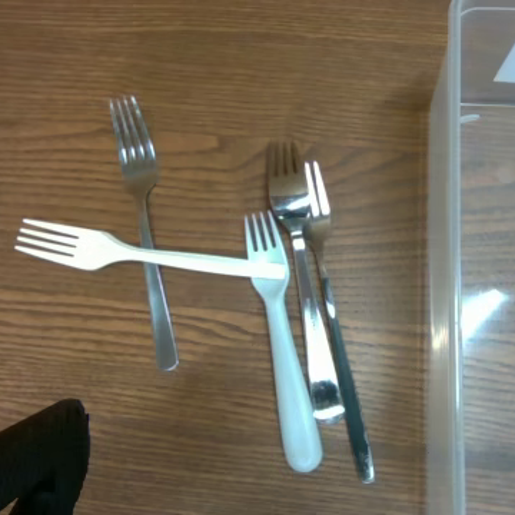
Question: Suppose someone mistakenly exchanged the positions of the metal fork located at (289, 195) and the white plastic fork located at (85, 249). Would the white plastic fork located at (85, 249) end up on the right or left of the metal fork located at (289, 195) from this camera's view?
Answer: right

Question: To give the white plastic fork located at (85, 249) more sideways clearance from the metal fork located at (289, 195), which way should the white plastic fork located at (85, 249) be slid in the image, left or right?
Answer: left

